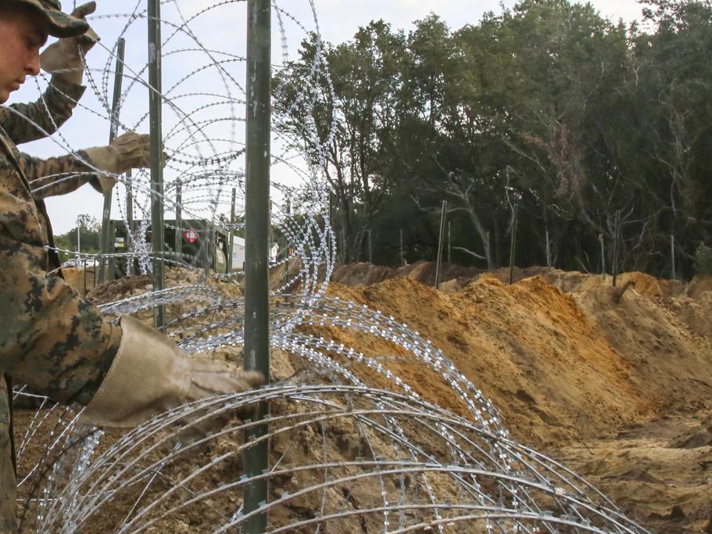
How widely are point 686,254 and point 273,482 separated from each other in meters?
27.4

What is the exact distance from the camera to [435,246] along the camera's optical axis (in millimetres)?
39636

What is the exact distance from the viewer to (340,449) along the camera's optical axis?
6.74 m

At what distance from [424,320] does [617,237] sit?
18664 millimetres

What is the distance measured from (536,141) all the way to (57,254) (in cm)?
3022

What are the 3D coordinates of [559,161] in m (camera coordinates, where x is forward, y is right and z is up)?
(32.49, 5.79, 3.00)

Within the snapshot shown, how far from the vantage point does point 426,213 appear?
37.5 metres

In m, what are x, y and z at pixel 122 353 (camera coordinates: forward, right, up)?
(2.35, -0.49, -0.18)

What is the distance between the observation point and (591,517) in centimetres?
621

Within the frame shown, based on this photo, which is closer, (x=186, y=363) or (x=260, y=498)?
(x=186, y=363)

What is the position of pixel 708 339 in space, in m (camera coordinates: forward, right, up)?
(17.20, 5.27, -1.09)

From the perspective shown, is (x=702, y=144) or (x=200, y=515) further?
(x=702, y=144)

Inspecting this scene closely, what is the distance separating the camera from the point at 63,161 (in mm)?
4371

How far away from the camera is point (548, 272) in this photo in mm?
27437

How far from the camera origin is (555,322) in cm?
1572

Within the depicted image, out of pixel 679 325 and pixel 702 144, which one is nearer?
pixel 679 325

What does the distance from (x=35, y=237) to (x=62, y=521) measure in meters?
0.98

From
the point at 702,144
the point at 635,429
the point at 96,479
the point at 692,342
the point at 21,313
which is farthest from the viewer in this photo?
the point at 702,144

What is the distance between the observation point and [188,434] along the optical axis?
2.87 metres

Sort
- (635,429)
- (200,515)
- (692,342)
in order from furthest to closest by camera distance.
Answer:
(692,342), (635,429), (200,515)

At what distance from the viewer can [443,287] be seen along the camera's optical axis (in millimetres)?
26019

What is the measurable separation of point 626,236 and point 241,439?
3140 centimetres

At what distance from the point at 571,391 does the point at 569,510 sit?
36.3 feet
